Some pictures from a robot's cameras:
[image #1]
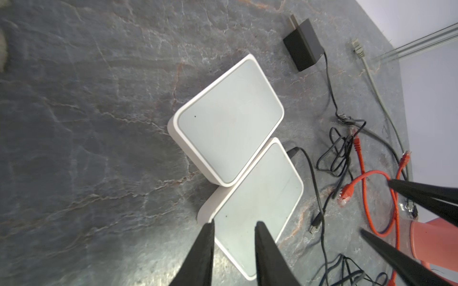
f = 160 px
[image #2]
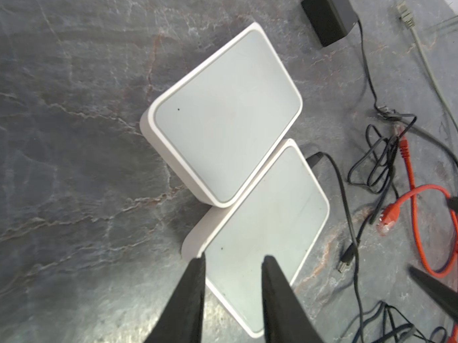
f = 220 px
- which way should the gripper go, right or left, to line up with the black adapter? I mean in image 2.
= right
